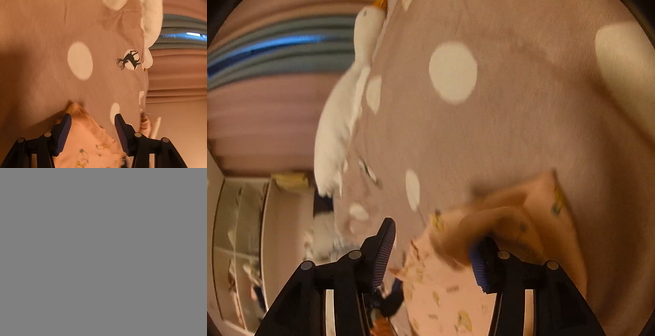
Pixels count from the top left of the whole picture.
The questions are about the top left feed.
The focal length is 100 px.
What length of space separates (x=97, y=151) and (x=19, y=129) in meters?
0.18

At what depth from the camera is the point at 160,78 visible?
1.12 metres

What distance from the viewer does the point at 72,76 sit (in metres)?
0.15

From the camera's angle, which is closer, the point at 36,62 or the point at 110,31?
the point at 36,62

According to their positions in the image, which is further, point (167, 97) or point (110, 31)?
point (167, 97)

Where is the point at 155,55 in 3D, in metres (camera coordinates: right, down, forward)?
(0.574, -0.319, 0.939)

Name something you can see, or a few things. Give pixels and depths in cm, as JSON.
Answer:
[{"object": "dotted bedspread", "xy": [30, 51], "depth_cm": 8.3}, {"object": "peach garment", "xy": [89, 156], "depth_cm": 16.2}]

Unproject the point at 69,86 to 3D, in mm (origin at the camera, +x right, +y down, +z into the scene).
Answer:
(-51, 4, 139)

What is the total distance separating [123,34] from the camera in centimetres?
22.7

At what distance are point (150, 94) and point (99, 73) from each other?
1363mm

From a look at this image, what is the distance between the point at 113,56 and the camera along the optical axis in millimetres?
240

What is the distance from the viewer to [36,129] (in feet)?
0.28

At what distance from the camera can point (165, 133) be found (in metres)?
1.00

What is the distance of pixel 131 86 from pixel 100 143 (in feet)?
0.65

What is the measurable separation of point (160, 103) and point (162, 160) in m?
1.64

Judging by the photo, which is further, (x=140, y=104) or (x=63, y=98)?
(x=140, y=104)

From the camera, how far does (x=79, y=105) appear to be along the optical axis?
16.0cm

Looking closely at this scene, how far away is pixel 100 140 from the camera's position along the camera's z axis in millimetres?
191
